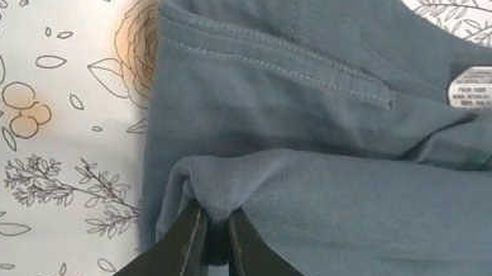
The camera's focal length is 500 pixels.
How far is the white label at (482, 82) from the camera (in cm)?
20.2
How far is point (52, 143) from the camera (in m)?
0.16
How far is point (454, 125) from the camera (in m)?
0.20
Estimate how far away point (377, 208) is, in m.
0.17
